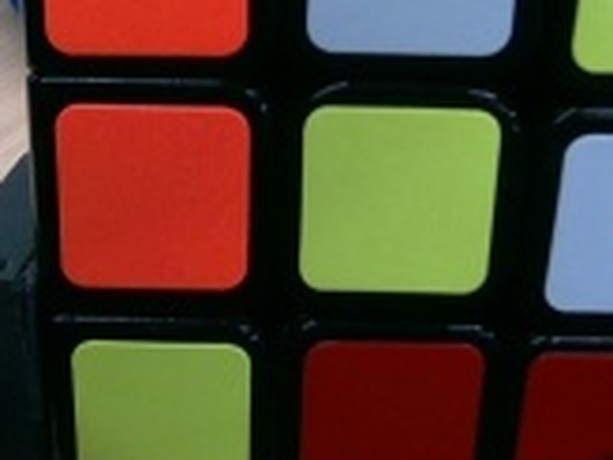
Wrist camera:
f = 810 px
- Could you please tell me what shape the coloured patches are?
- They are roughly square with rounded corners.
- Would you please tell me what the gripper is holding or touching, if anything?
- No gripper can be clearly made out in this view, so I can't tell whether it is holding or touching anything.
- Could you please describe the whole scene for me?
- This is a close-up of what looks like a puzzle cube, with red, light green, blue and dark red squares set in a black frame. The cube fills most of the view and is cut off by the edges of the photo. A dark object and a bit of a pale surface can be seen along the left edge.
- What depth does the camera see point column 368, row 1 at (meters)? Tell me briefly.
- Point column 368, row 1 has a depth from the camera of 0.062 m.
